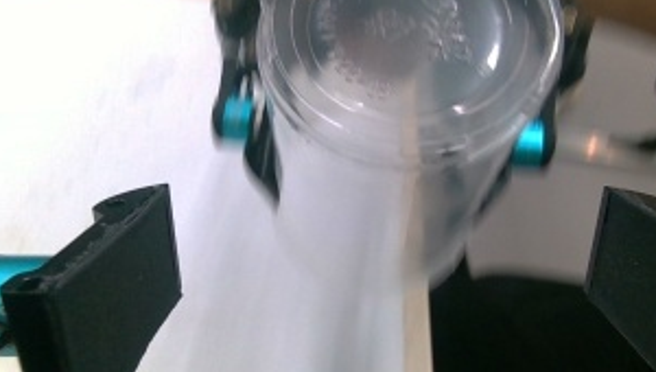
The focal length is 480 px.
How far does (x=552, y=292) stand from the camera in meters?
0.402

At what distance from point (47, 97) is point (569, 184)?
107.4cm

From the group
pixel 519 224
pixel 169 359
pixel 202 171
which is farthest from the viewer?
pixel 519 224

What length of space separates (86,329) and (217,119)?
0.098 metres

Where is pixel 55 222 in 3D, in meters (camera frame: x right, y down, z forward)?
(-0.172, 0.023, 0.303)

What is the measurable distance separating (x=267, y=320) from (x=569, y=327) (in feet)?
0.857

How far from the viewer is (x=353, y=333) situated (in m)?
0.261

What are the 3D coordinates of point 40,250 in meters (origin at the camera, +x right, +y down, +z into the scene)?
(-0.174, 0.039, 0.289)

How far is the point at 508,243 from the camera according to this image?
988 millimetres

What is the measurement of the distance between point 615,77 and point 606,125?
10.07 inches

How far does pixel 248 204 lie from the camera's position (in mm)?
321

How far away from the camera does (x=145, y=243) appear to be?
0.282ft

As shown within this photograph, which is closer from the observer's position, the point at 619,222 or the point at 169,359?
the point at 619,222

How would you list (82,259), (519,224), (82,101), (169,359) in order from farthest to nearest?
(519,224) > (82,101) > (169,359) > (82,259)

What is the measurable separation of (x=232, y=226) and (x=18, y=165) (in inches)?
6.33

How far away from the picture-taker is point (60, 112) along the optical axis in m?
0.373

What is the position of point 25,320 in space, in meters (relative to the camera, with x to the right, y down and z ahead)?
(-0.040, 0.018, 0.063)

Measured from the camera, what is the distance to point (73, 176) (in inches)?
13.00

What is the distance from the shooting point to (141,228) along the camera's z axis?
0.084 metres

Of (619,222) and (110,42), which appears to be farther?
(110,42)

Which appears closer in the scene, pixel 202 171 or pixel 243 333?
pixel 243 333

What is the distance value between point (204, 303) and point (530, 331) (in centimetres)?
25.6

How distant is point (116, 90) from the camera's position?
1.292ft
